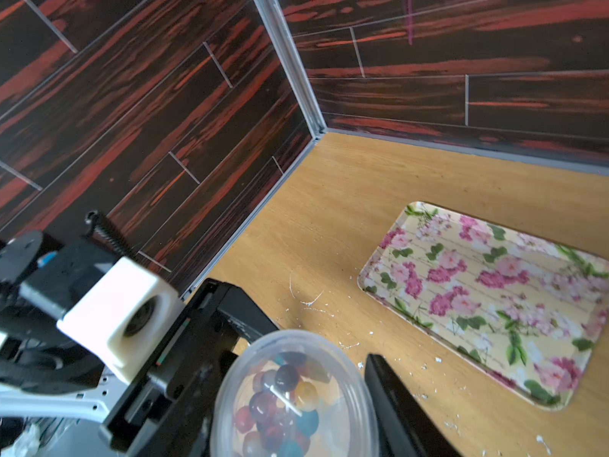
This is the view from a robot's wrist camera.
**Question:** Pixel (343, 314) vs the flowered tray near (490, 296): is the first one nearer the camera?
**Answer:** no

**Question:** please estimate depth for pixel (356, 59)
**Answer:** It's 60 cm away.

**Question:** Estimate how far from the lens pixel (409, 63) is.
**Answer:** It's about 53 cm away.

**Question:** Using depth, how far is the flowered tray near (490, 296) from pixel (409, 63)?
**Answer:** I get 43 cm.

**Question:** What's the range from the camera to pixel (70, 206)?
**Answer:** It's 51 cm away.

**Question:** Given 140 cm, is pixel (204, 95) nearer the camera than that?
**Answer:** yes

